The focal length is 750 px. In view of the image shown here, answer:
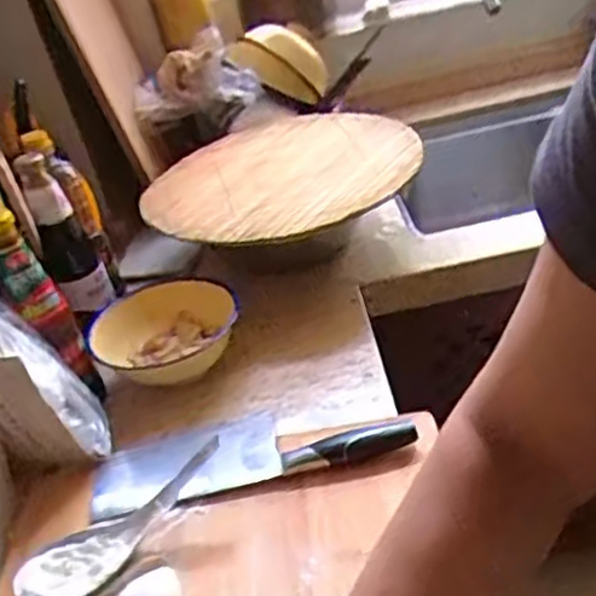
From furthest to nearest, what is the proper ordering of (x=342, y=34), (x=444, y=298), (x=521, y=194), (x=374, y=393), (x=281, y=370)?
(x=521, y=194)
(x=342, y=34)
(x=444, y=298)
(x=281, y=370)
(x=374, y=393)

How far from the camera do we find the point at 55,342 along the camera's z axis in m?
0.778

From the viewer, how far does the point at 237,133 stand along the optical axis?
1104 mm

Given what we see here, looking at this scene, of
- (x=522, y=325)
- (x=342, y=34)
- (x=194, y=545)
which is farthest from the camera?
(x=342, y=34)

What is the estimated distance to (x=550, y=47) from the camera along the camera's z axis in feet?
4.277

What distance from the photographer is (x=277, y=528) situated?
2.044 ft

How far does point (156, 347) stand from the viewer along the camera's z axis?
87.1 centimetres

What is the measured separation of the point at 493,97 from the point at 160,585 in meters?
1.019

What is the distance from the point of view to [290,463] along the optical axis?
662 mm

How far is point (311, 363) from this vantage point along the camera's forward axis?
0.839 meters

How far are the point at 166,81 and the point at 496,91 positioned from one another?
55.1 cm

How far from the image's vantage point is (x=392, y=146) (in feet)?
3.194

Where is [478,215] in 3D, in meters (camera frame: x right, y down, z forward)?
(0.343, -0.154, 1.459)

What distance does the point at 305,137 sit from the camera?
1.048m

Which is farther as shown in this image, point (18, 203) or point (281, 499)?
point (18, 203)

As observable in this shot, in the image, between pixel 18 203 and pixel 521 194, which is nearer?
pixel 18 203

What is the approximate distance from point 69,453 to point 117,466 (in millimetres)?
50

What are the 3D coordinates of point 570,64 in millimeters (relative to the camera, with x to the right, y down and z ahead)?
(457, -388, 1320)

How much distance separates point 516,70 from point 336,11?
1.026 feet

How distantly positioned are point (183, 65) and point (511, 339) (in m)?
0.867

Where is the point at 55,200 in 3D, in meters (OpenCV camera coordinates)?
(-0.278, -0.110, 0.867)

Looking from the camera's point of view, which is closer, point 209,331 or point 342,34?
point 209,331

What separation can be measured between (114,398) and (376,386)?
293 millimetres
